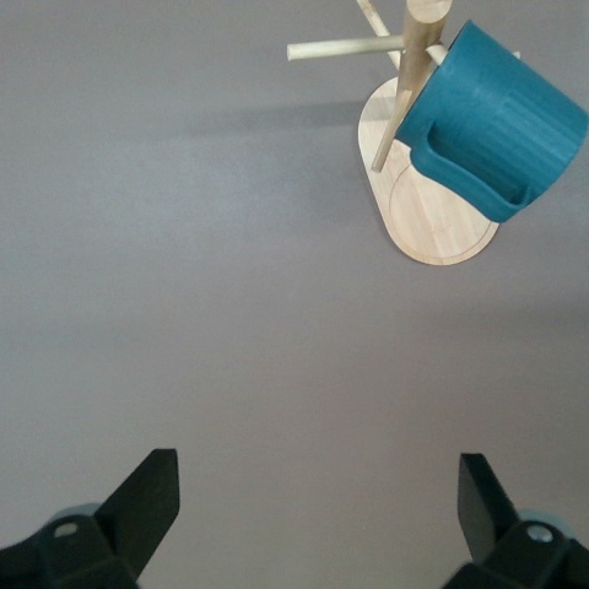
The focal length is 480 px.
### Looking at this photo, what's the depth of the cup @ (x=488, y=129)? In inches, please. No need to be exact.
10 inches

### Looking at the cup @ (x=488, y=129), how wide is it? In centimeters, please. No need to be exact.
9 centimeters

